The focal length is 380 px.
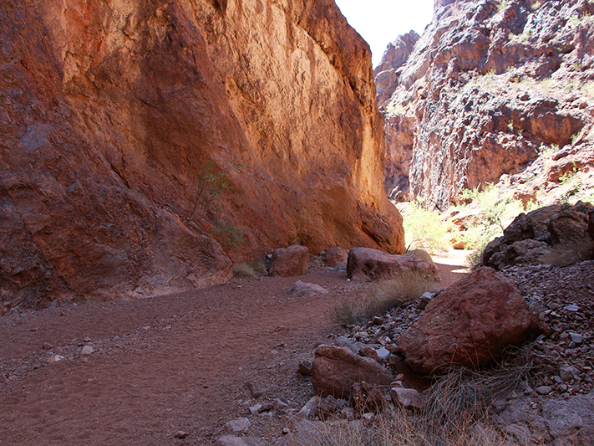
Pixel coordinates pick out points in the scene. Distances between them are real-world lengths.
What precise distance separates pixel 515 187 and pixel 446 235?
5.87m

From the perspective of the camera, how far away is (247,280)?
7.47m

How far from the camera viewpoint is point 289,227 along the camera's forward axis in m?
10.4

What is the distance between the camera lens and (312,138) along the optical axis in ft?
39.8

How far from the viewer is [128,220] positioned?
6254mm

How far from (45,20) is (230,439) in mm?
6936

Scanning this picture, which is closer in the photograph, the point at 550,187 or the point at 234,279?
the point at 234,279

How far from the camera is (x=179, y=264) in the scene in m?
6.59

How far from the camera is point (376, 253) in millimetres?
8524

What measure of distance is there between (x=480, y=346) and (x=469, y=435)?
25.8 inches

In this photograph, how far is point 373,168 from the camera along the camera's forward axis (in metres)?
14.8

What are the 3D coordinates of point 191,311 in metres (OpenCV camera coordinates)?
(-1.46, 1.23, 5.24)

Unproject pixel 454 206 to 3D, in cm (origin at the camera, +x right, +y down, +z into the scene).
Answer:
(1227, -130, 2994)

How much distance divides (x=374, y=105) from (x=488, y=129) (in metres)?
16.6

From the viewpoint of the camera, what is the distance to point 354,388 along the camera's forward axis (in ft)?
8.42

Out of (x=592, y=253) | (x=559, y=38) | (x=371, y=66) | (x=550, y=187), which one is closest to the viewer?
(x=592, y=253)

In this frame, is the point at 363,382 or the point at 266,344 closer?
the point at 363,382

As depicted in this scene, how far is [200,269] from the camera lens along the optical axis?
687 centimetres

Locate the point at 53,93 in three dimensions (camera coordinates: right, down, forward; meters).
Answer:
(-3.90, -2.07, 5.98)

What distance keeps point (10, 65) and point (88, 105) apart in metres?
1.65

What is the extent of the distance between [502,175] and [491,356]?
89.2ft

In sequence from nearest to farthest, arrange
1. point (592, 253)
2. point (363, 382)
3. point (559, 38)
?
point (363, 382)
point (592, 253)
point (559, 38)

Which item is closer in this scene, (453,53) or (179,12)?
(179,12)
